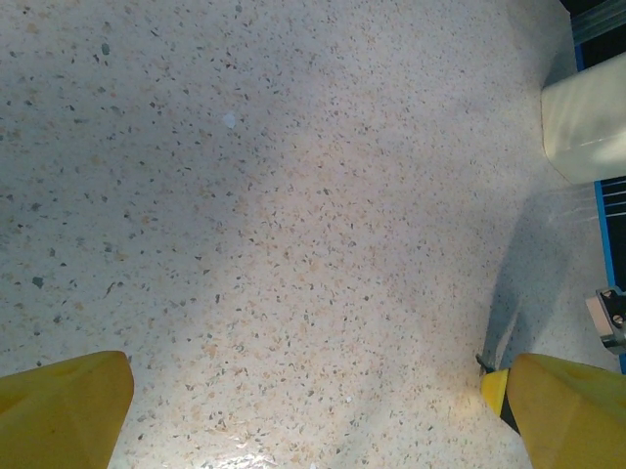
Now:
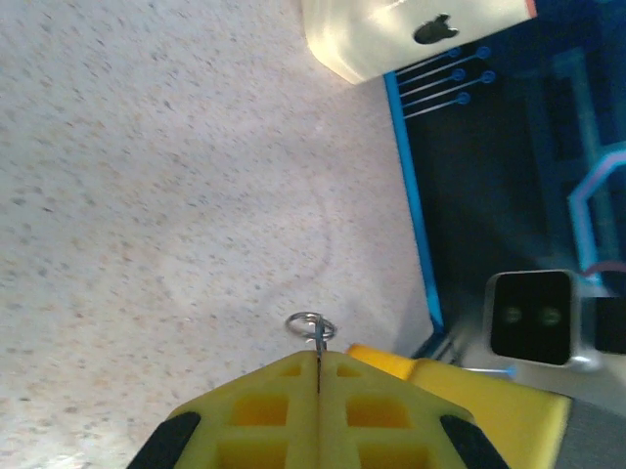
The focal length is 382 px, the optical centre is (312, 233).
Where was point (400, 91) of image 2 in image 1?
[603, 192]
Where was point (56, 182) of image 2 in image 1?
[432, 238]
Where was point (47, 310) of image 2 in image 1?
[424, 317]
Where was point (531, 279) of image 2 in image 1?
moved
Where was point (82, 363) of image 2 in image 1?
[435, 358]
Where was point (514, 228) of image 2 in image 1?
out of view
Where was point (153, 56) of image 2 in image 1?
[470, 161]
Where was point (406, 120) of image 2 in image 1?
[607, 218]
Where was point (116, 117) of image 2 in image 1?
[455, 201]
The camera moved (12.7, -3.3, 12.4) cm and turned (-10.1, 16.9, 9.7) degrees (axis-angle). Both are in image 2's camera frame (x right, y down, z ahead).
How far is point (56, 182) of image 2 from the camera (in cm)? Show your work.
In image 1: (432, 238)
Lens distortion: small
Without the rotation = (432, 238) rotated by (10.1, -16.9, -9.7) degrees = (310, 161)
Disparity in x = 310 − 56 = 254 px
Pixels from centre = 310 − 312 = -2 px
Depth = (focal length × move right − pixels from centre × move ahead) / disparity = (382 × 12.7 − (-2) × 12.4) / 254 = (4851.4 − (-24.8)) / 254 = 4876.2 / 254 = 19.2 cm
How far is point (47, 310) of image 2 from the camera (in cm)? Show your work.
In image 1: (424, 317)
Lens distortion: small
Without the rotation = (424, 317) rotated by (10.1, -16.9, -9.7) degrees = (314, 237)
Disparity in x = 314 − 47 = 267 px
Pixels from centre = 314 − 312 = 2 px
Depth = (focal length × move right − pixels from centre × move ahead) / disparity = (382 × 12.7 − 2 × 12.4) / 267 = (4851.4 − 24.8) / 267 = 4826.6 / 267 = 18.1 cm
